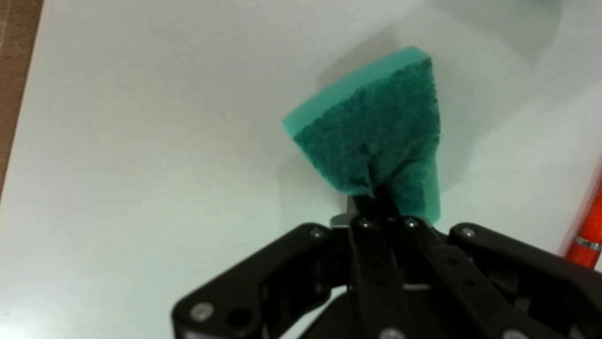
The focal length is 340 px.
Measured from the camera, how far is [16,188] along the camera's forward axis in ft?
0.527

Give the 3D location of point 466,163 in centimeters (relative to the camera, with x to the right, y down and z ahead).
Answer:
(8.3, -0.4, 17.7)

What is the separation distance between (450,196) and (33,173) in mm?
204

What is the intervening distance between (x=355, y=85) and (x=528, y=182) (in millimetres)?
117

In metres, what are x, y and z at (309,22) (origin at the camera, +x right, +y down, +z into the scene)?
(0.002, -0.064, 0.149)

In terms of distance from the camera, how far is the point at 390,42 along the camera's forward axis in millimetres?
154

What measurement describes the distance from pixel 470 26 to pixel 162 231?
6.91 inches

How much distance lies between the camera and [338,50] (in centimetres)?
15.4

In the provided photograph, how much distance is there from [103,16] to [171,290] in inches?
5.34

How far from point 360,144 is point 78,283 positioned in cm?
16.1

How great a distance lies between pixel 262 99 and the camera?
15.8 centimetres

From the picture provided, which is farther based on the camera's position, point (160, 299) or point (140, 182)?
point (160, 299)

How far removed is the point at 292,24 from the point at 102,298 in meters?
0.170

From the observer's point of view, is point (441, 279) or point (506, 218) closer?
point (441, 279)

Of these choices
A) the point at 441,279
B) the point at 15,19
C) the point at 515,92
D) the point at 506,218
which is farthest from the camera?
the point at 506,218

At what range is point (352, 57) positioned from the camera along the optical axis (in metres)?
0.155

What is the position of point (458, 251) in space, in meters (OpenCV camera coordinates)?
(0.046, 0.024, 0.103)

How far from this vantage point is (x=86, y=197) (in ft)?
0.542

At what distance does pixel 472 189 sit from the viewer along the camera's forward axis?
0.598 feet

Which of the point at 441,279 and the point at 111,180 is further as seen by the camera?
the point at 111,180

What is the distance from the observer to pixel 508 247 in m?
0.111

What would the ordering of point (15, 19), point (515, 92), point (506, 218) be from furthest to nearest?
1. point (506, 218)
2. point (515, 92)
3. point (15, 19)

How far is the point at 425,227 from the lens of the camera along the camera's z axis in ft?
0.415
